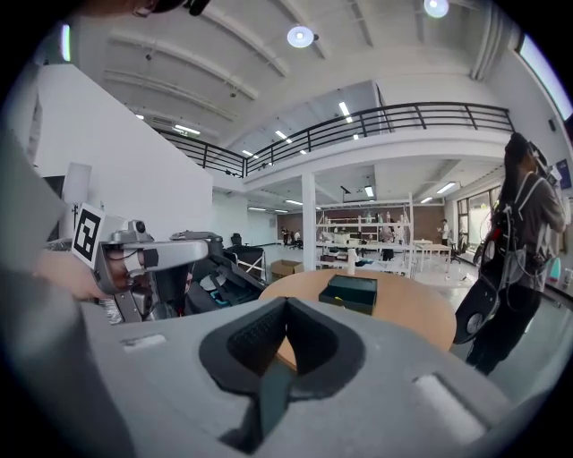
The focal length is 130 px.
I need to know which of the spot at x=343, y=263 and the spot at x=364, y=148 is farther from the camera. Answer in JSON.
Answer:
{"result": "spot at x=343, y=263"}
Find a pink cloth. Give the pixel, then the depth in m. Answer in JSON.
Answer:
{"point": null, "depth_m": null}
